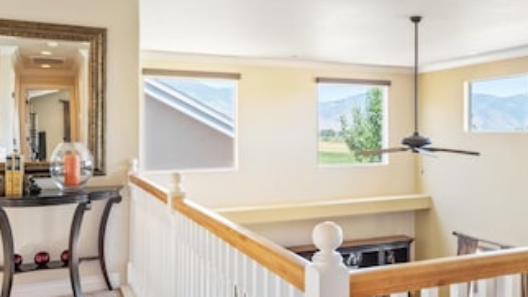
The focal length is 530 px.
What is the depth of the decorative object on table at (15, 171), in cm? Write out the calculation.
Endpoints: (14, 150), (14, 197)
True size ≈ 28.3 cm
Apparent size = 197 - 150 = 47 px
Distance = focal length * true size / apparent size = 530 * 28.3 / 47 = 319.1 cm
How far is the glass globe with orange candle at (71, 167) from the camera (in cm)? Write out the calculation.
Endpoints: (71, 141), (71, 187)
True size ≈ 29.3 cm
Apparent size = 187 - 141 = 46 px
Distance = focal length * true size / apparent size = 530 * 29.3 / 46 = 337.6 cm
